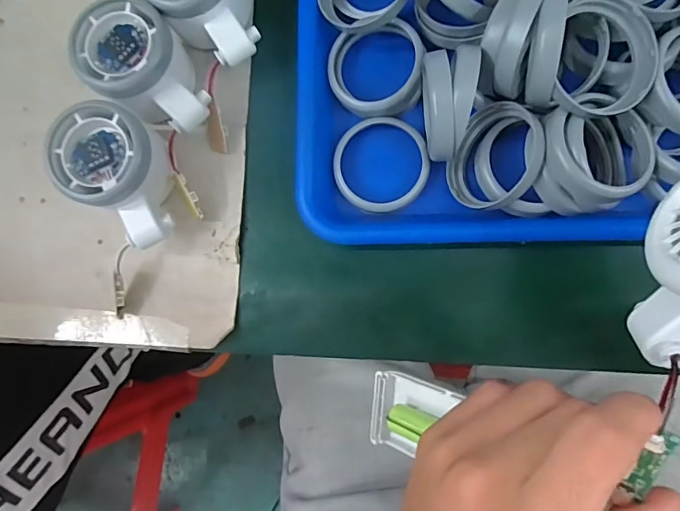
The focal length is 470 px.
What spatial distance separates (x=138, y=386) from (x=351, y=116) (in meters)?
0.70

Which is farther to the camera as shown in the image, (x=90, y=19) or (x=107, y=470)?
(x=107, y=470)

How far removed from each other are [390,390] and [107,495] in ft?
3.44

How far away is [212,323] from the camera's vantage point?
288 millimetres

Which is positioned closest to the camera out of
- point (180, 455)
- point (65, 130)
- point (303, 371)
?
point (65, 130)

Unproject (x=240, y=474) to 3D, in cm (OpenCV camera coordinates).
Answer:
(-20.7, 45.2, 97.1)

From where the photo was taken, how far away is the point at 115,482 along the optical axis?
102.9 cm

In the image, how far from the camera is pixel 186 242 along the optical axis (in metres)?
0.30

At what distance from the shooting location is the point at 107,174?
0.847ft

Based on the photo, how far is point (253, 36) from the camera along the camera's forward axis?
0.28 metres

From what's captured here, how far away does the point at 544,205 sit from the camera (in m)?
0.26

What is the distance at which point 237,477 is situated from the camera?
969 millimetres

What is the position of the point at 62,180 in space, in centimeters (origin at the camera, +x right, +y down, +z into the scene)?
(-15.2, -4.1, 25.4)

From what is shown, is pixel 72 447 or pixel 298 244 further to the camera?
pixel 72 447

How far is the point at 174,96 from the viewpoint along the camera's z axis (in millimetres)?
272

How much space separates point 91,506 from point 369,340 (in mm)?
1028

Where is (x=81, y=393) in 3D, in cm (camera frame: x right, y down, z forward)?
(-26.8, 14.2, 48.1)

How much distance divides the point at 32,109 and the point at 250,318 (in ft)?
0.69

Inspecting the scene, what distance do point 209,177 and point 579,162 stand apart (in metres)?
0.21

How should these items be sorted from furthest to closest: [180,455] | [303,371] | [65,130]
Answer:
[180,455] > [303,371] > [65,130]

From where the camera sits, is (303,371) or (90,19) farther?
(303,371)

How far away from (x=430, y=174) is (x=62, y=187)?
20.9 centimetres

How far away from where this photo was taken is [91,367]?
19.15 inches
